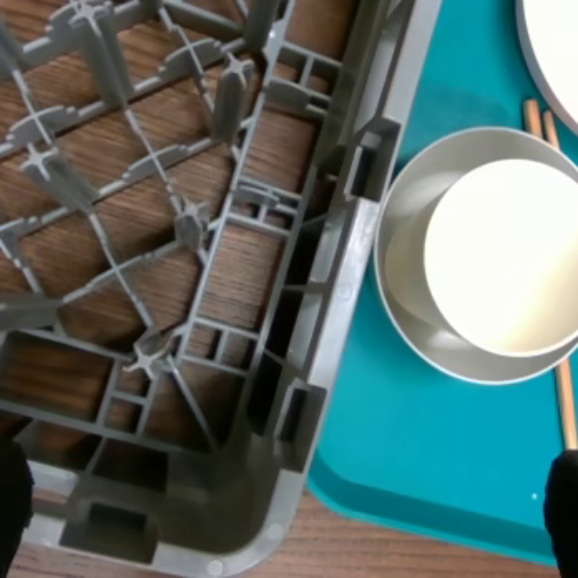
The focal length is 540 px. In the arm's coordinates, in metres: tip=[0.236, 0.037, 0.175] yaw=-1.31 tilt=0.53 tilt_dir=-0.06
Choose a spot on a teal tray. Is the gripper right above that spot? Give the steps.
Teal tray: pixel (442, 445)
Going straight down, the gripper lands at: (224, 363)
Offset right in the picture ≈ 0.120 m
Offset up in the picture ≈ -0.047 m
Picture right, in the arm's axes = (cos(yaw), sin(yaw)) = (cos(-1.31), sin(-1.31)) = (0.258, -0.966)
Picture up, in the arm's axes = (-sin(yaw), cos(yaw)) = (0.966, 0.258)
Move = offset right × picture right + offset up × picture up = 0.120 × (0.258, -0.966) + (-0.047) × (0.966, 0.258) = (-0.014, -0.128) m
Target = tip + move = (0.236, 0.037) + (-0.014, -0.128) = (0.222, -0.091) m
Distance to move = √((-0.014)² + (-0.128)²) = 0.129 m
Lined up (within 0.02 m)? 0.129 ≥ 0.02, so no
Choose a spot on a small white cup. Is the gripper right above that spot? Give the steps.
Small white cup: pixel (497, 256)
Going straight down, the gripper lands at: (224, 363)
Offset right in the picture ≈ 0.100 m
Offset up in the picture ≈ 0.049 m
Picture right, in the arm's axes = (cos(yaw), sin(yaw)) = (cos(-1.31), sin(-1.31)) = (0.258, -0.966)
Picture up, in the arm's axes = (-sin(yaw), cos(yaw)) = (0.966, 0.258)
Move = offset right × picture right + offset up × picture up = 0.100 × (0.258, -0.966) + 0.049 × (0.966, 0.258) = (0.073, -0.084) m
Target = tip + move = (0.236, 0.037) + (0.073, -0.084) = (0.309, -0.047) m
Distance to move = √(0.073² + (-0.084)²) = 0.111 m
Lined up (within 0.02 m)? 0.111 ≥ 0.02, so no
